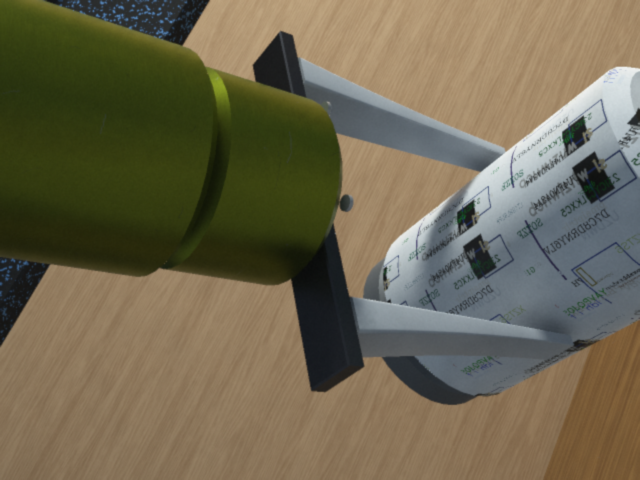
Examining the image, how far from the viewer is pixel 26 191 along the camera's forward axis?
0.185 meters

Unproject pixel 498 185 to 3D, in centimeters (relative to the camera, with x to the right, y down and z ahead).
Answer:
(6.4, -2.0, 29.9)

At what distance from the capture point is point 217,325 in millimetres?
1401

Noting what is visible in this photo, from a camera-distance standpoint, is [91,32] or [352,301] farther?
[352,301]

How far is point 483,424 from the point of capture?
4.269 ft

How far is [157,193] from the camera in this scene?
20.0 cm

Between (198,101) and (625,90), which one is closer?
(198,101)

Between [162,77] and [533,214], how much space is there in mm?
140

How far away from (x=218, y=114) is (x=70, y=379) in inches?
49.73

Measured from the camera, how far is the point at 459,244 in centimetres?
30.7

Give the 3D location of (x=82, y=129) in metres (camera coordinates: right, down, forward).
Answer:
(-0.053, -0.025, 0.187)

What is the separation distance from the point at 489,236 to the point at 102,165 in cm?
15.3

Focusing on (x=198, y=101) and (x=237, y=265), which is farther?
(x=237, y=265)

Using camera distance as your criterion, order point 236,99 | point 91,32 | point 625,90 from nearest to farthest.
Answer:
point 91,32
point 236,99
point 625,90

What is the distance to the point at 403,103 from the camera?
1530mm

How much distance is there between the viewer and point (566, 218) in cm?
27.3

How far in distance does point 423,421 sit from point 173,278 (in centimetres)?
48.8

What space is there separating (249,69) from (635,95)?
1367 mm

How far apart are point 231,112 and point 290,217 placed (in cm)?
3.2

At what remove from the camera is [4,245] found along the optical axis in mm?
196

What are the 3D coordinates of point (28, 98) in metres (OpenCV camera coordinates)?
(-0.063, -0.031, 0.180)

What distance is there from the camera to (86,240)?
201mm

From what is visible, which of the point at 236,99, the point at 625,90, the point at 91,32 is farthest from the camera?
the point at 625,90
